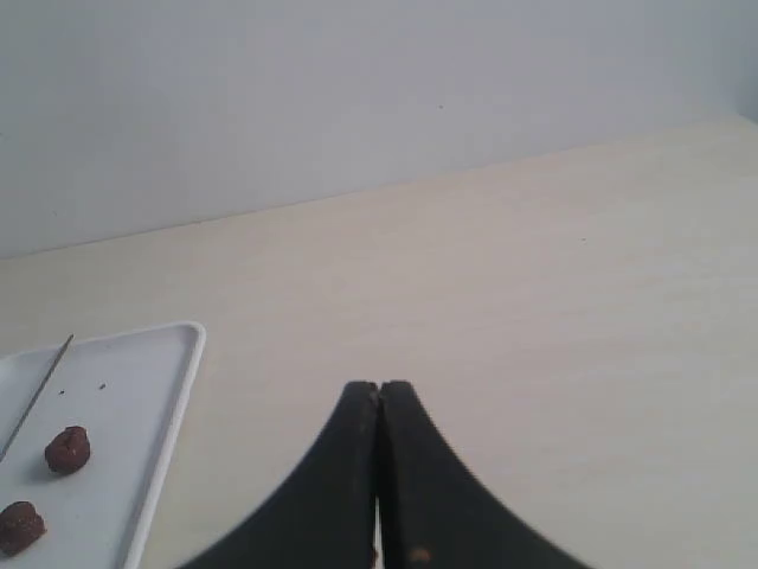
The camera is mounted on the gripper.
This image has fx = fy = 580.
Would you say the tray at (166, 421) is left or right of the gripper? Tell me briefly.

Should be left.

Guess how far the tray at (166, 421) is from the lens. Answer in meters. Tell me briefly.

Looks like 0.407 meters.

